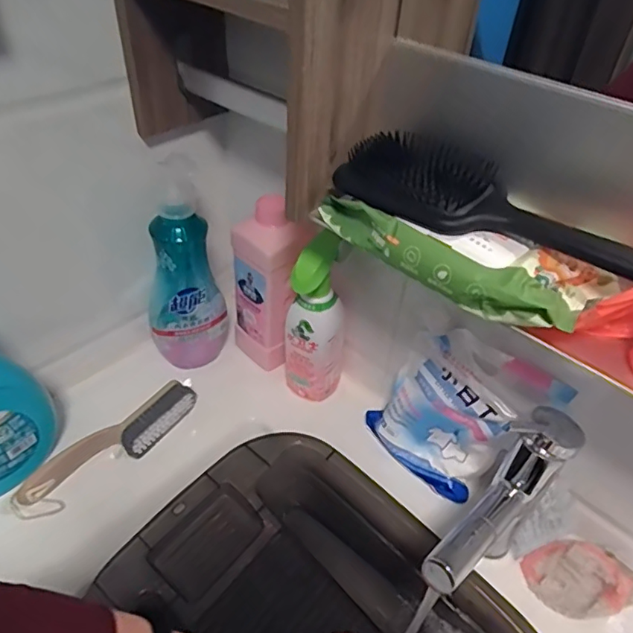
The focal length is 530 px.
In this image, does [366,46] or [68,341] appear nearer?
[366,46]

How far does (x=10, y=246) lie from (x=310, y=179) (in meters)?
0.38

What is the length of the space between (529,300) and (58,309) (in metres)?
0.57

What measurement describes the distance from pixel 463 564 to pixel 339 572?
278 mm

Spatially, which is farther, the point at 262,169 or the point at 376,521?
the point at 262,169

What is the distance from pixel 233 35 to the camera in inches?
23.44

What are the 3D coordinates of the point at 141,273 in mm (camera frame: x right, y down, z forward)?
(-231, -57, 694)

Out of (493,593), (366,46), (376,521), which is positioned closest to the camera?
(366,46)

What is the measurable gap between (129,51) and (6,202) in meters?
0.21

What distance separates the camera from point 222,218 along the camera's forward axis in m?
0.74

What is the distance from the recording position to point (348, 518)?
2.122 feet

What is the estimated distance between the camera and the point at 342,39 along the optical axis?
0.40 meters

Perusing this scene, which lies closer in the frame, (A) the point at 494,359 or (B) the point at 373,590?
(A) the point at 494,359

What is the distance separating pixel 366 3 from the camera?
400mm

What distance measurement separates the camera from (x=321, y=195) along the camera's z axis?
0.48 m

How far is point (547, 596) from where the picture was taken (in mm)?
525

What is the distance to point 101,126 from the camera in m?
0.56

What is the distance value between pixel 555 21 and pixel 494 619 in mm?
1746

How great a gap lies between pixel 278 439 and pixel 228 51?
1.488 ft

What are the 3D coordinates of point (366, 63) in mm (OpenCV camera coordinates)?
(42, -209, 435)

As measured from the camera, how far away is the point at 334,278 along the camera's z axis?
68.3 centimetres

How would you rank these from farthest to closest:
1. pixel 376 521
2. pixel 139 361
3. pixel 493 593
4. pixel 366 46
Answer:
pixel 139 361 → pixel 376 521 → pixel 493 593 → pixel 366 46

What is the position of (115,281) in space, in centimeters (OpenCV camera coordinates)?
(-26.2, -4.5, 68.4)
